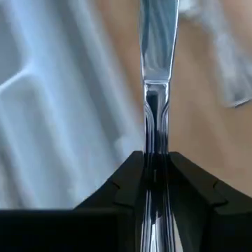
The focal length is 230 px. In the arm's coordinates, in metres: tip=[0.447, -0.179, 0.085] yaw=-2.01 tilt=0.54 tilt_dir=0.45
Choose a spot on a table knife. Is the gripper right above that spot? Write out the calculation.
Table knife: pixel (157, 42)
Where the gripper would land: (154, 164)
Offset right in the picture ≈ 0.004 m
Offset up in the picture ≈ 0.054 m
Picture right, in the arm's axes = (cos(yaw), sin(yaw)) = (cos(-2.01), sin(-2.01)) = (-0.425, -0.905)
Picture up, in the arm's axes = (-sin(yaw), cos(yaw)) = (0.905, -0.425)
Move = offset right × picture right + offset up × picture up = 0.004 × (-0.425, -0.905) + 0.054 × (0.905, -0.425) = (0.047, -0.027) m
Target = tip + move = (0.447, -0.179) + (0.047, -0.027) = (0.494, -0.206) m
Length of the move = √(0.047² + (-0.027)²) = 0.054 m
Lined up (within 0.02 m)? 0.054 ≥ 0.02, so no
